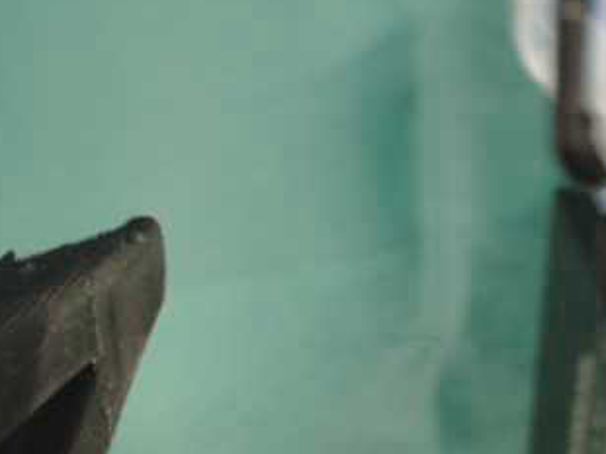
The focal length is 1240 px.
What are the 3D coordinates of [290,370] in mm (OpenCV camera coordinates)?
(-5, 52, 453)

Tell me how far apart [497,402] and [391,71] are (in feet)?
0.47

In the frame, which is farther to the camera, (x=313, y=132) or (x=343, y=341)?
(x=343, y=341)

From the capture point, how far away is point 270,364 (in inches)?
17.73

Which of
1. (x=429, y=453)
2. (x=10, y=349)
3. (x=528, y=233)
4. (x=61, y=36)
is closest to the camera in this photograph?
(x=10, y=349)

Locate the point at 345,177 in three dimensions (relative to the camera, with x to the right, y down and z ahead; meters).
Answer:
(0.014, -0.017, 0.415)

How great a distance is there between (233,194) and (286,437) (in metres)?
0.10

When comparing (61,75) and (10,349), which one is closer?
(10,349)

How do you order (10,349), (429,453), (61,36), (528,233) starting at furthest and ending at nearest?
1. (429,453)
2. (528,233)
3. (61,36)
4. (10,349)

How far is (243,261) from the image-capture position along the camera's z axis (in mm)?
428

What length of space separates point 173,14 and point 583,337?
164 millimetres

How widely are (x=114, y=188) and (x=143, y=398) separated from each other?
0.09 meters

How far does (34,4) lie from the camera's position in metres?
0.38

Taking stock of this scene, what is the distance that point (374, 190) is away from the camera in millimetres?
419

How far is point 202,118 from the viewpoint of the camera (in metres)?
0.40

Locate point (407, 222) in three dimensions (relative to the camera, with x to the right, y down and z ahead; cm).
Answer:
(3.6, -0.2, 42.6)

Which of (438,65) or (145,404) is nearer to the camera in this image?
(438,65)

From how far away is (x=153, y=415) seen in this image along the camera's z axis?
457 millimetres

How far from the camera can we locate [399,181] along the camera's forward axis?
418mm

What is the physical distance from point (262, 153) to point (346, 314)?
0.07 m

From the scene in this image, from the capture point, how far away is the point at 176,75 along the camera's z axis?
39.3 cm

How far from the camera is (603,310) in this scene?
0.37 m

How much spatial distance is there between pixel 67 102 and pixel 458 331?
16.2 cm
